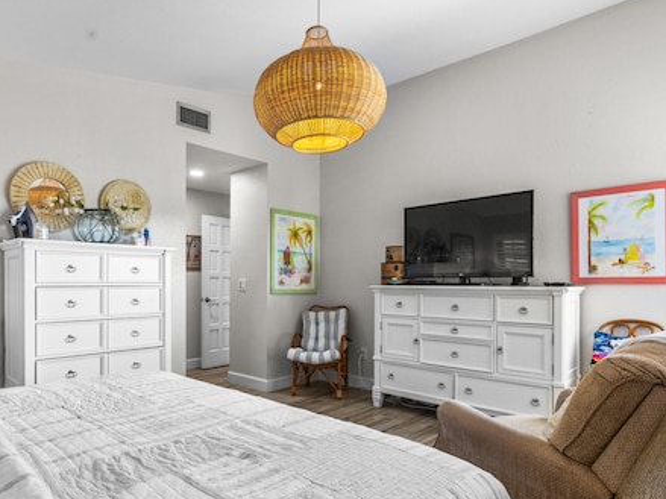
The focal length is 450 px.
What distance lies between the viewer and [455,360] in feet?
11.9

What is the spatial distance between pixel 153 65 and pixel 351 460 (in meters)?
3.17

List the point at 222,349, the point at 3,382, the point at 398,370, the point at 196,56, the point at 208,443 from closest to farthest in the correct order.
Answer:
the point at 208,443
the point at 3,382
the point at 196,56
the point at 398,370
the point at 222,349

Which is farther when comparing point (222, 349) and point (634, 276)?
point (222, 349)

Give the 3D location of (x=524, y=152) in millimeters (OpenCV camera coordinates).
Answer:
(1500, -769, 3870)

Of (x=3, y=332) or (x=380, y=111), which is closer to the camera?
(x=380, y=111)

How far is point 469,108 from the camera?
4153 mm

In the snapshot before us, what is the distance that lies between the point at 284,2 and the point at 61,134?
5.97 feet

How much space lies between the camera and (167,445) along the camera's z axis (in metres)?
1.14

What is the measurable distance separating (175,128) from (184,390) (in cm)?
271

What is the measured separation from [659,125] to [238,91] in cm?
317

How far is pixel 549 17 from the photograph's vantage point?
3.47 m

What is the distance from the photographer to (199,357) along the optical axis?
5466mm

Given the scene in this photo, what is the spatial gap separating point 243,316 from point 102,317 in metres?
2.01

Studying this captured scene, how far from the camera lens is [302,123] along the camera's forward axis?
2.09 m

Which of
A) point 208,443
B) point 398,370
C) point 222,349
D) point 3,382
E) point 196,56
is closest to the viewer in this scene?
point 208,443

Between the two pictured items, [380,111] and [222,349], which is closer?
[380,111]

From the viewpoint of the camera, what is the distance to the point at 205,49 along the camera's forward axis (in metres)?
3.11

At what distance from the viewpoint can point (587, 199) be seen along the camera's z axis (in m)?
3.53

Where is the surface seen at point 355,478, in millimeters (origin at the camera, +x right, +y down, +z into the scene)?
(46, 513, 996)

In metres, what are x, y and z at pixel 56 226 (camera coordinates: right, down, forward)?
(-1.96, -0.16, 2.97)

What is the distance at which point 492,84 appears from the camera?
4.04 metres

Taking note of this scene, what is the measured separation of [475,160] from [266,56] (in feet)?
6.50
